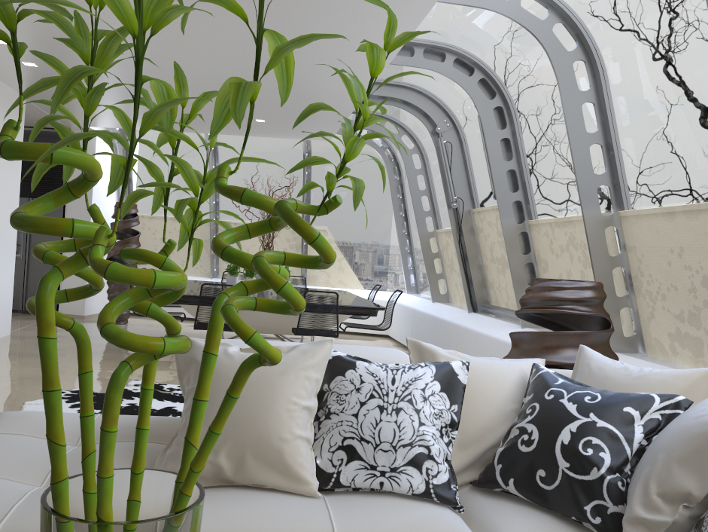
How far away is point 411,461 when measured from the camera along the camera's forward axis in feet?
7.23

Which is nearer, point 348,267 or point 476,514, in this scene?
point 476,514

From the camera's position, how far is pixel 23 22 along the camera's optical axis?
5.25 metres

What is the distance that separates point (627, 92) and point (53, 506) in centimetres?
446

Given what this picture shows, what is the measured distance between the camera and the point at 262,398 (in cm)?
223

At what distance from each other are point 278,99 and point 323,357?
17.4 feet

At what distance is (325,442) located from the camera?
7.47 ft

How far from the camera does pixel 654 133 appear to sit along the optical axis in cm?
424

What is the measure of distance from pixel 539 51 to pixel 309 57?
1857 mm

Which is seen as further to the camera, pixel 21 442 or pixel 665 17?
pixel 665 17

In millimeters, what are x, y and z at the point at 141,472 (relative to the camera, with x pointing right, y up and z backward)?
(-300, -291, -942)

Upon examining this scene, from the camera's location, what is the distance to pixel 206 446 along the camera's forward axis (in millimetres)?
818

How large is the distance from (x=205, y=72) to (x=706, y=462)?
564cm

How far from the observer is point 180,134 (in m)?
1.00

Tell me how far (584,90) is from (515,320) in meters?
2.65

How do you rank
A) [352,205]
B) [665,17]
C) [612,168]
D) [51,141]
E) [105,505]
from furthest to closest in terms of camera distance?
1. [51,141]
2. [352,205]
3. [612,168]
4. [665,17]
5. [105,505]

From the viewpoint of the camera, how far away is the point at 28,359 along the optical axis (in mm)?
6699

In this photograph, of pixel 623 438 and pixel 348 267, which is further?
pixel 348 267

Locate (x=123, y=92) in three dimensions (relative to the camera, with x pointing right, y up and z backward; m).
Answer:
(-2.57, 1.93, -7.44)

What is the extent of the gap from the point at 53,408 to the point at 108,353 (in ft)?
23.2

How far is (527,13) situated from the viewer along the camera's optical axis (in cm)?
461

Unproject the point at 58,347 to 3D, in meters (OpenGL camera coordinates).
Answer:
(-3.33, -0.92, -7.51)

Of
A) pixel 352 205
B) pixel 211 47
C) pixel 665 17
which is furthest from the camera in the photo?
pixel 352 205
